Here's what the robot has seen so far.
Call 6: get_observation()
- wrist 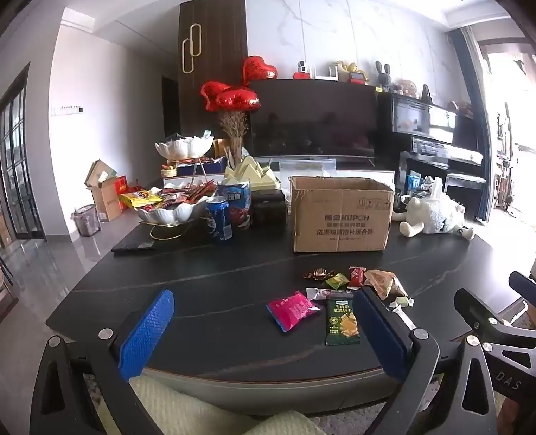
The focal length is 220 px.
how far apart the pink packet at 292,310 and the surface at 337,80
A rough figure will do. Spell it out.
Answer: one hundred ninety-eight centimetres
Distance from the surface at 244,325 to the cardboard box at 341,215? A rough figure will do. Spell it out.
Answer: thirty centimetres
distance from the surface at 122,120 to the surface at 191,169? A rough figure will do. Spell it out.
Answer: one hundred eighty centimetres
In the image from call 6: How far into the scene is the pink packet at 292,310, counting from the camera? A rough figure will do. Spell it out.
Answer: thirty-one centimetres
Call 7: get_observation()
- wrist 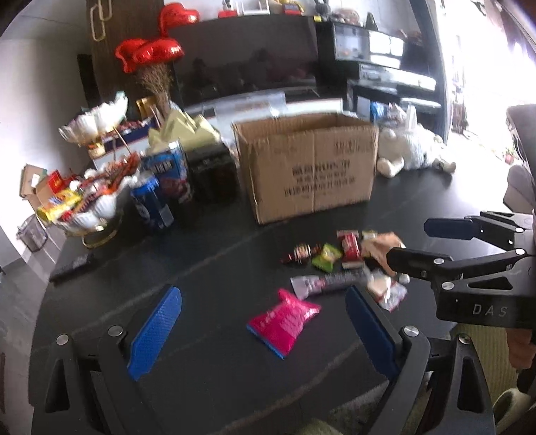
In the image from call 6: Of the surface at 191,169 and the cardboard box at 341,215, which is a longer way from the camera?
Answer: the surface at 191,169
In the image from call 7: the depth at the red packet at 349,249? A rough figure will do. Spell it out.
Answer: thirty centimetres
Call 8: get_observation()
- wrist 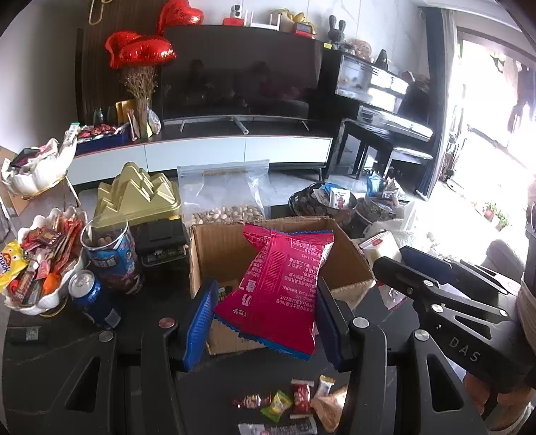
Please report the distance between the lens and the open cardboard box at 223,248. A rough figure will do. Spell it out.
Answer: thirty-five centimetres
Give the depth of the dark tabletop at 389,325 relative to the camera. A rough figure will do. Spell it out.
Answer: thirty-six centimetres
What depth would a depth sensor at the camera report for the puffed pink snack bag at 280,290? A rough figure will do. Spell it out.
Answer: ten centimetres
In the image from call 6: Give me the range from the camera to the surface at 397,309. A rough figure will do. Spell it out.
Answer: twenty-nine centimetres
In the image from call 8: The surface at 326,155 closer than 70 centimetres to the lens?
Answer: no
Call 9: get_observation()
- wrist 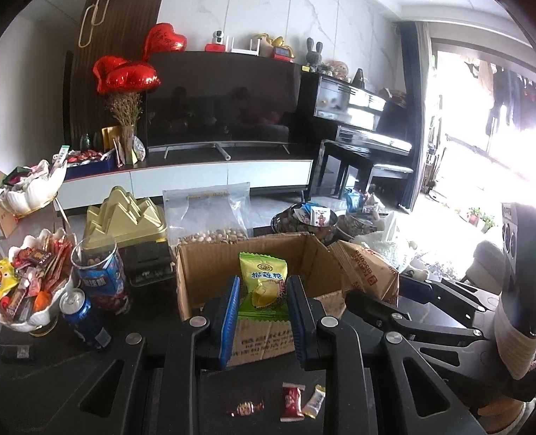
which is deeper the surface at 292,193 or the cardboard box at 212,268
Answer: the surface at 292,193
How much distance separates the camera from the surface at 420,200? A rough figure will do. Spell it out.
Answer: two hundred fifty-seven centimetres
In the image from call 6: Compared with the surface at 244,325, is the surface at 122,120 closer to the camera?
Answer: no
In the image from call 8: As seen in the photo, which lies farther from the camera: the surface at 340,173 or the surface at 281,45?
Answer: the surface at 340,173
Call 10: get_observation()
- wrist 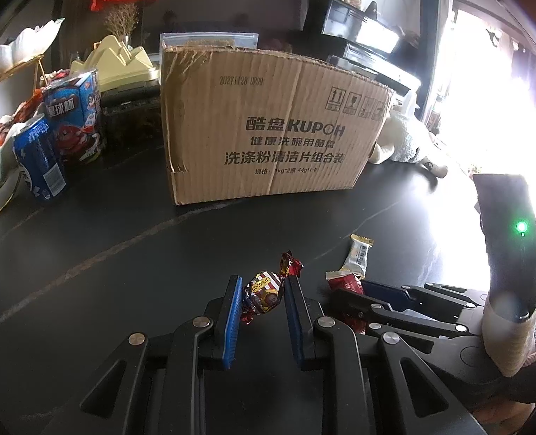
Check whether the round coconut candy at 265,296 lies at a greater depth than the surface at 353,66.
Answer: no
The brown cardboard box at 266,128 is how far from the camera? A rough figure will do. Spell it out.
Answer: eighteen centimetres
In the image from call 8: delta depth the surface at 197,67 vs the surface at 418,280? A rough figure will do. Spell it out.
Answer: one hundred five centimetres
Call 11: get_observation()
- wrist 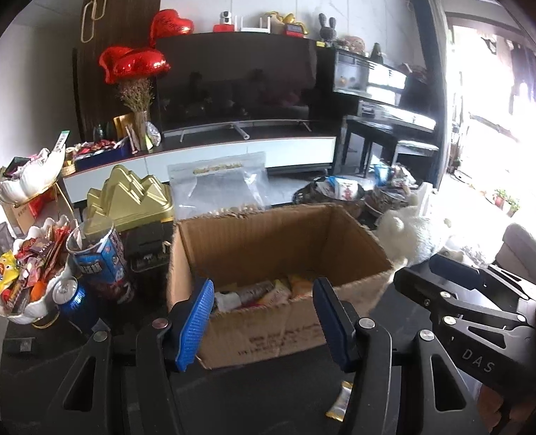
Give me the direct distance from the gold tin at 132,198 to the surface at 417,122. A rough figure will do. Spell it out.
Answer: two hundred seventeen centimetres
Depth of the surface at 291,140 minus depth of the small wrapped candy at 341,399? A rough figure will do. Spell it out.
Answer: one hundred twenty centimetres
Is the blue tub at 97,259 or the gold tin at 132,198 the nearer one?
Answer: the blue tub
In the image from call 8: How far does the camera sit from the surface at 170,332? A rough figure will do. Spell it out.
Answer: seven centimetres
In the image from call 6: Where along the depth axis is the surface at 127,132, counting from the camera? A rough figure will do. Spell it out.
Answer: two hundred forty-one centimetres
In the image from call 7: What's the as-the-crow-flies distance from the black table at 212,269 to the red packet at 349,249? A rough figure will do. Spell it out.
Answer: twenty-one centimetres
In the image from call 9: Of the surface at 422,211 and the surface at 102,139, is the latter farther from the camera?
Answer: no
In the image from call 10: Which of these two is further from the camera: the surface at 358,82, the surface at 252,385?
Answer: the surface at 358,82
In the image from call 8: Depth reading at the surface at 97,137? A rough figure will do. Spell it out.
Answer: ninety-six centimetres
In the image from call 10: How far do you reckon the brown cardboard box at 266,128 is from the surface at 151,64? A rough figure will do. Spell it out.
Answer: thirty-three centimetres
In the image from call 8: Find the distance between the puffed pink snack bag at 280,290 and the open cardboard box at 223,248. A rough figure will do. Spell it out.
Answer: twenty-six centimetres
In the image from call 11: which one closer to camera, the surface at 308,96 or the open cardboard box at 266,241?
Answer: the open cardboard box at 266,241
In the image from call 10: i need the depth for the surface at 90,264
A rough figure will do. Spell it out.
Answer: fifteen centimetres
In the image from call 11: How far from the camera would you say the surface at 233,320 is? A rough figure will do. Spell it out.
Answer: seventeen centimetres
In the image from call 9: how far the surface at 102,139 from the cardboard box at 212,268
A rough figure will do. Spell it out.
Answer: one hundred forty-eight centimetres
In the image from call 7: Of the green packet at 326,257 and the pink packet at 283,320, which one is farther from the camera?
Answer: the green packet
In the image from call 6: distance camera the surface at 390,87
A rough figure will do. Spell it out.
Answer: one hundred fifty-nine centimetres
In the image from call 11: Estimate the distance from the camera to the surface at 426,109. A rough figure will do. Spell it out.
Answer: one hundred seventy-one centimetres
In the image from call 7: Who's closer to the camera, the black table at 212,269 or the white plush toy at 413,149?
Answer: the black table
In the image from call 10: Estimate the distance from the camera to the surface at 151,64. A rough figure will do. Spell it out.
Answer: twenty-nine centimetres
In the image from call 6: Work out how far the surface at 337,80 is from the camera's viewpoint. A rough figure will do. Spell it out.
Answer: one hundred fifty-nine centimetres
